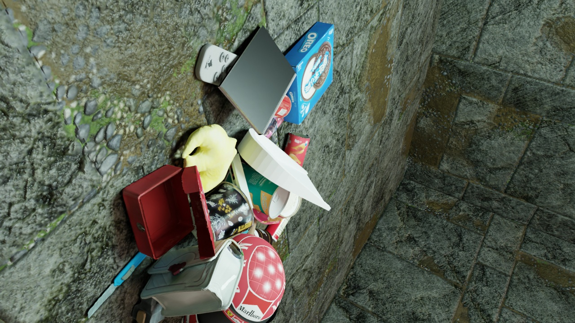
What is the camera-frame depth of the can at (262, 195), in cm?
107.2
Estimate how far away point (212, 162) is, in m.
0.877
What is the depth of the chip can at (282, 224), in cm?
143.3
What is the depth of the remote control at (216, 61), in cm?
86.7
